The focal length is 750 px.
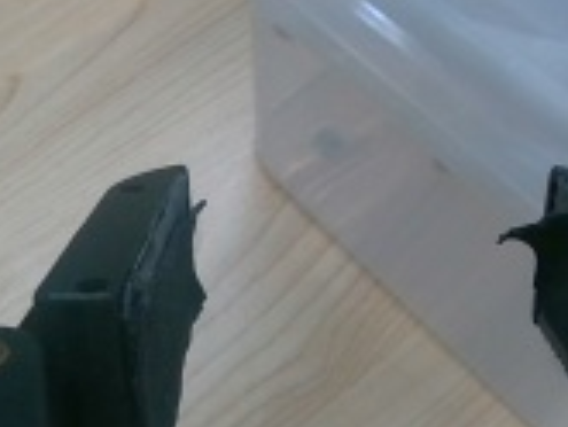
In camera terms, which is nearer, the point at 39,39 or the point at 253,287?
the point at 253,287

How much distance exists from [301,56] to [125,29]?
0.13 m

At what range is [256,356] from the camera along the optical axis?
248mm

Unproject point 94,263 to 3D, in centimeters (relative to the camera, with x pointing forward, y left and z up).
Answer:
(8.6, 2.2, -0.6)

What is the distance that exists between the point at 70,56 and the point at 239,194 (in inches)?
3.76

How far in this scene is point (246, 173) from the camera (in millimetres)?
284

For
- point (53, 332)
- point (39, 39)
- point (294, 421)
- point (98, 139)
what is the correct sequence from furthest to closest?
1. point (39, 39)
2. point (98, 139)
3. point (294, 421)
4. point (53, 332)

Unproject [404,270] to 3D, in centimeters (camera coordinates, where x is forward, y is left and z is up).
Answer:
(25.7, -4.2, -2.0)

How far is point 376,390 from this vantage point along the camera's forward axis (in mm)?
243

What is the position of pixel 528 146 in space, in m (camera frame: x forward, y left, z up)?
(0.166, -0.055, 0.015)

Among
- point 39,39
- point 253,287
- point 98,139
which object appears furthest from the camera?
point 39,39

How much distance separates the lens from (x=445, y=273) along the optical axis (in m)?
0.24

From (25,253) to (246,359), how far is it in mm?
87

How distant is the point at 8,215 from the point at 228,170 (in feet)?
0.27

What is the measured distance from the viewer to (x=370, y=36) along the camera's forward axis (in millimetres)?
180

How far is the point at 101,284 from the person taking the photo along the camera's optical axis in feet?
0.27

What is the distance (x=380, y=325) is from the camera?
0.26 meters

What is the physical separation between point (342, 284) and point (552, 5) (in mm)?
133

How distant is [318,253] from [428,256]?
0.04m

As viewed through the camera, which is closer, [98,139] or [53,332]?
[53,332]

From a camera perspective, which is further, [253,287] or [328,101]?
[253,287]

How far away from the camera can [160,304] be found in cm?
9.1

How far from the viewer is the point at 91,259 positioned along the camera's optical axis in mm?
87
